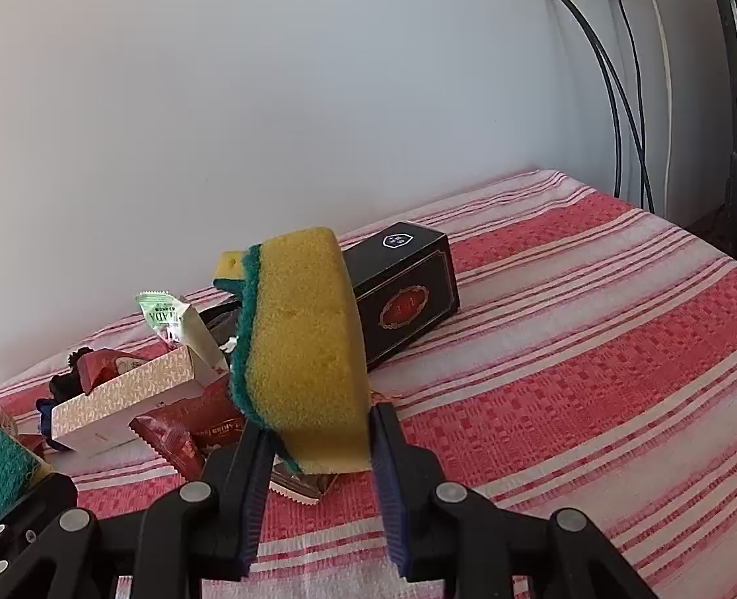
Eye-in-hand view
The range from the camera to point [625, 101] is 14.3 inches.
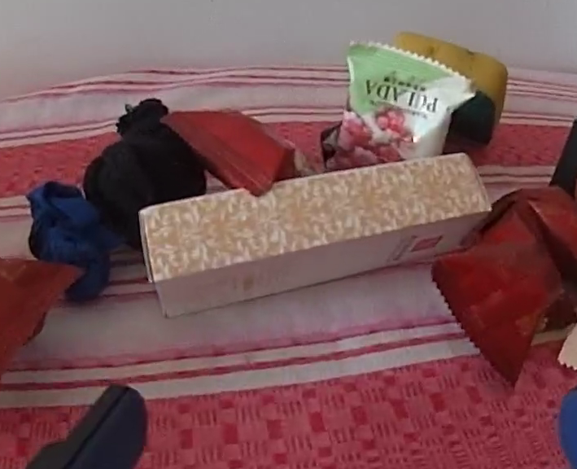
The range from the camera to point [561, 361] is 6.4 inches.
